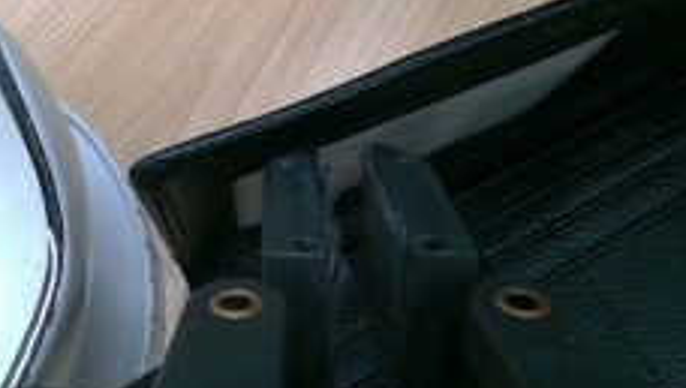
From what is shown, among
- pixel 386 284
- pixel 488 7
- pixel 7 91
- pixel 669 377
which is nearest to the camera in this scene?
pixel 386 284

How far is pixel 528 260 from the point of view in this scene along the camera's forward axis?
18.5cm

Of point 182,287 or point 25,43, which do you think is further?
point 25,43

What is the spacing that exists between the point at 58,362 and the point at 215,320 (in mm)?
57

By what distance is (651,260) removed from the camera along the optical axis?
18.7cm

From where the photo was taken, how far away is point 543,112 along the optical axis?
18.4 centimetres

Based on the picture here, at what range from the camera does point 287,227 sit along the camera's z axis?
83 millimetres

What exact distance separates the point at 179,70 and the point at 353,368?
11.0cm

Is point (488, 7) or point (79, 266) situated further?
point (488, 7)

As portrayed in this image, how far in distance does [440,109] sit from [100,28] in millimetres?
142

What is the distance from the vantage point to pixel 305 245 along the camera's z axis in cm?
8.0

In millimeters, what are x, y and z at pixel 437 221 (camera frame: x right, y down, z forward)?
(12, 3, 84)

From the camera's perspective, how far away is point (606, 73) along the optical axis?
0.178 meters

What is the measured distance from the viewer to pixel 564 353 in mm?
67

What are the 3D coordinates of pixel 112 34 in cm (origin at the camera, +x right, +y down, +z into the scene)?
(-7.9, -5.4, 21.4)

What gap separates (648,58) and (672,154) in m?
0.030

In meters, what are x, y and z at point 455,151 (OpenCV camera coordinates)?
(0.029, -0.011, 0.177)

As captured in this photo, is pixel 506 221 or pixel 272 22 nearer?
pixel 506 221

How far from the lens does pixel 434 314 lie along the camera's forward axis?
0.080m

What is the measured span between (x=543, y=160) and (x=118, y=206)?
122mm

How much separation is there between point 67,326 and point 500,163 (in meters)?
0.128

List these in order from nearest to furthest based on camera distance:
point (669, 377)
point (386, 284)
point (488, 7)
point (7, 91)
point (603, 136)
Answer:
point (386, 284) < point (7, 91) < point (669, 377) < point (603, 136) < point (488, 7)

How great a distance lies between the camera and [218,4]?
22.2 centimetres
